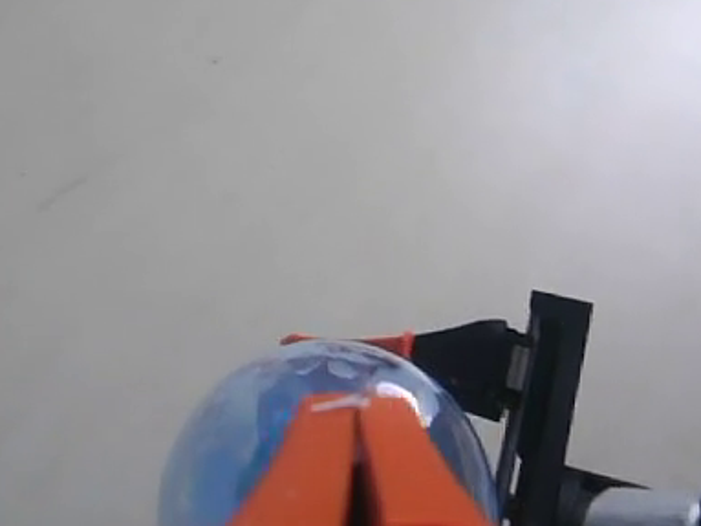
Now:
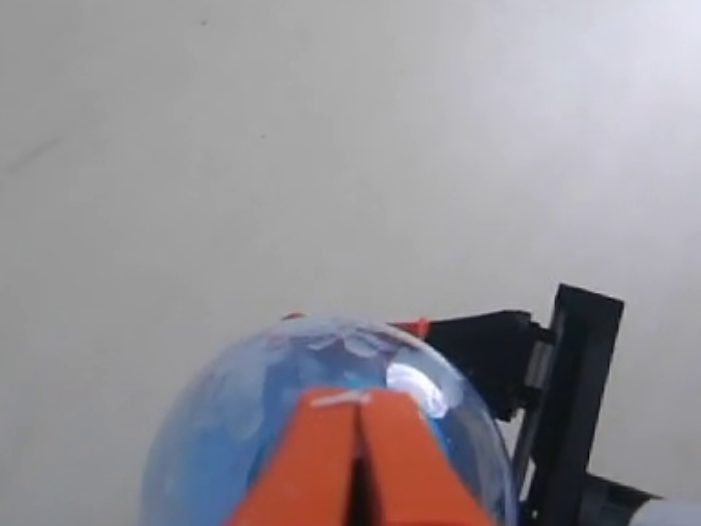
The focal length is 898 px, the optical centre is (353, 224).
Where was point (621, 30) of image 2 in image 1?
[621, 50]
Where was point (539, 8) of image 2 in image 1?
[542, 34]
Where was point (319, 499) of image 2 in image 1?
on the gripper
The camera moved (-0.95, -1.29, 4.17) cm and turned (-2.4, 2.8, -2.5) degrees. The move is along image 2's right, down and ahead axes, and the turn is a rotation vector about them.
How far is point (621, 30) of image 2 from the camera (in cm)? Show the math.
In image 1: (621, 50)
Lens distortion: small
Without the rotation = (621, 50) rotated by (2.4, -2.8, 2.5) degrees = (584, 24)
Parallax in x = 584 - 621 = -37 px
Pixels from centre = 584 - 353 = 231 px
Depth = (focal length * move right - pixels from centre * move ahead) / parallax = (898 * (-0.95) - 231 * 4.17) / (-37) = (-853.1 - 963.27) / (-37) = -1816.37 / (-37) = 49.1 cm
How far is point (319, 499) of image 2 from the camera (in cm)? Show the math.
In image 1: it moves with the camera, so can't triangulate
Estimated depth ≈ 8.8 cm
